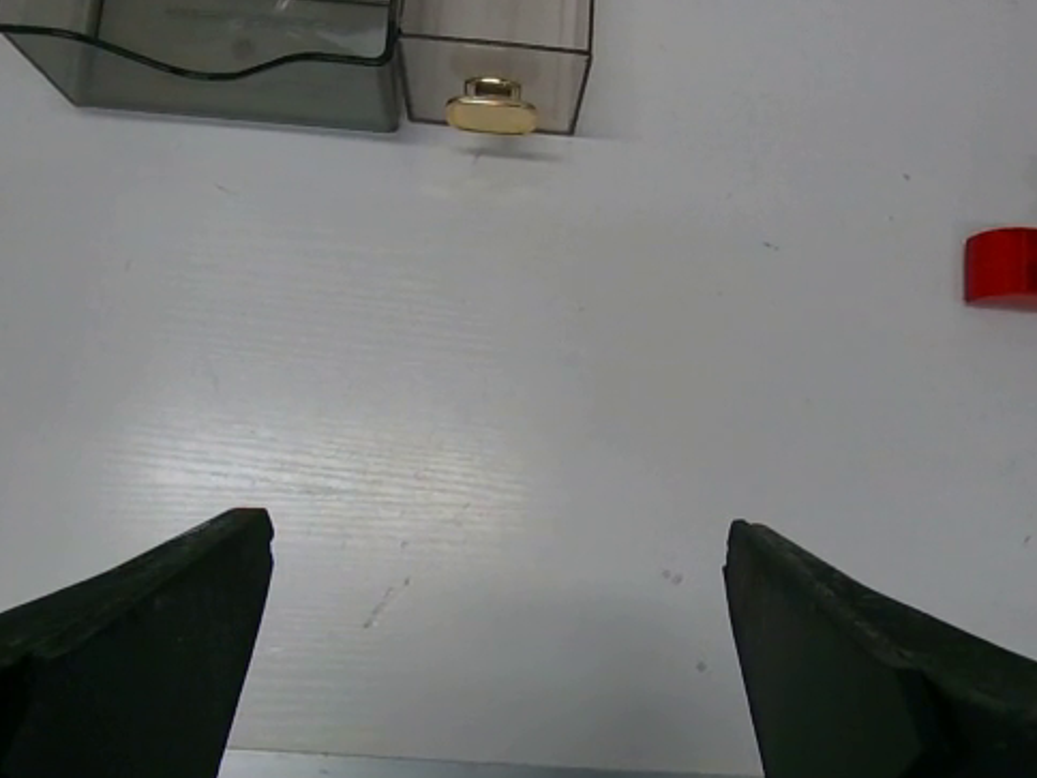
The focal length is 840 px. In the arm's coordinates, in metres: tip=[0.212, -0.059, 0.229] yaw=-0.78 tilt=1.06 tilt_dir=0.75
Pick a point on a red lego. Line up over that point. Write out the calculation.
Red lego: pixel (1029, 271)
Spot straight below the gripper: (476, 566)
Gap right in the image ≈ 0.250 m
Gap up in the image ≈ 0.135 m
Image right, in the arm's axes = (cos(yaw), sin(yaw)) = (cos(-0.78), sin(-0.78)) = (0.711, -0.703)
Image up, in the arm's axes = (-sin(yaw), cos(yaw)) = (0.703, 0.711)
Move = gap right × image right + gap up × image up = 0.250 × (0.711, -0.703) + 0.135 × (0.703, 0.711) = (0.273, -0.080) m
Target = tip + move = (0.212, -0.059) + (0.273, -0.080) = (0.485, -0.139) m
Length of the move = √(0.273² + (-0.080)²) = 0.284 m
Already lined up (within 0.02 m)? 0.284 ≥ 0.02, so no
